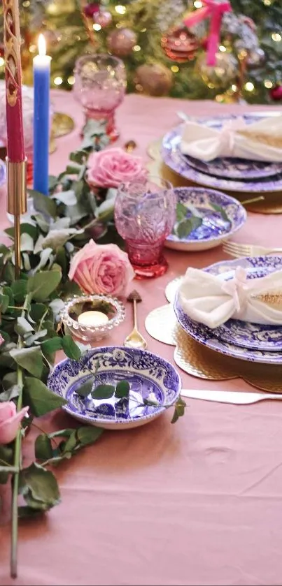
(1) Estimate how far the beaded silver votive holder located at 92,316 lies from the blue and white china bowl located at 110,373 in the physical scene. Write numbers in words.
Solution: twelve centimetres
(2) What is the depth value of the gold candlestick holder located at 16,202? Write numbers in words.
Solution: one hundred forty-four centimetres
(3) What is the distance between the camera and the pink glass goblet located at 145,223? Write numbers in words.
Solution: one hundred sixty-four centimetres
(4) ok so the gold ball ornament located at 218,70 and the beaded silver votive holder located at 92,316, which one is further away from the camera in this shot
Solution: the gold ball ornament
(5) In this picture, how far from the camera is the blue taper candle located at 40,118? Write numbers in words.
Solution: one hundred sixty-eight centimetres
(6) Estimate how far the gold candlestick holder located at 16,202 lies from the spot at 231,436 in the physical scene. Write numbers in words.
Solution: thirty-six centimetres
(7) What's the distance to the spot at 231,436 from the camera position? Write numbers in words.
Solution: one hundred thirty-eight centimetres
(8) I want to know how far the blue and white china bowl located at 110,373 is from the camera. Write numbers in words.
Solution: one hundred forty-three centimetres
